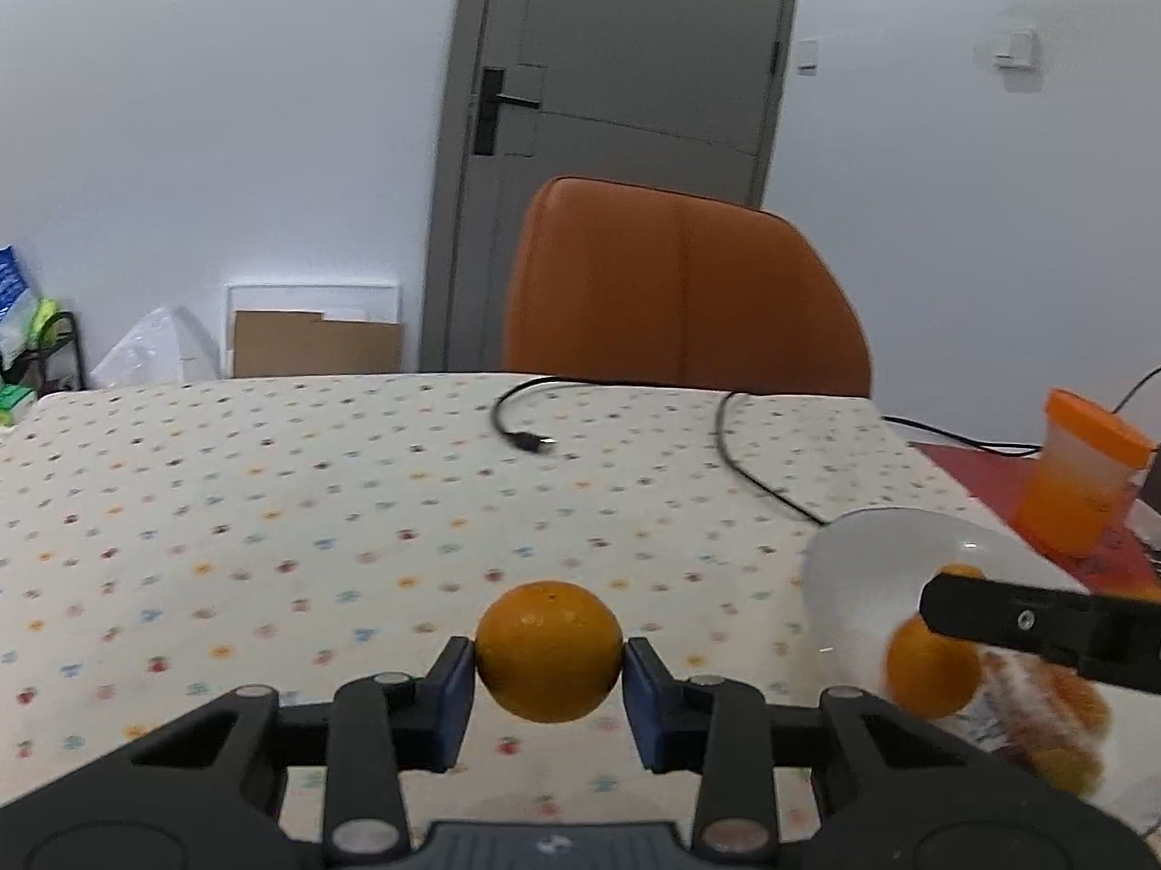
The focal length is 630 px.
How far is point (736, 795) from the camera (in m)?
0.068
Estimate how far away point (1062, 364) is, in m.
0.739
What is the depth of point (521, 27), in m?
1.236
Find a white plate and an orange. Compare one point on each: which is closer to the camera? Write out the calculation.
White plate: pixel (867, 565), depth: about 26.6 cm
Orange: pixel (547, 646), depth: about 13.6 cm
Comparison: 13.6 < 26.6
Answer: orange
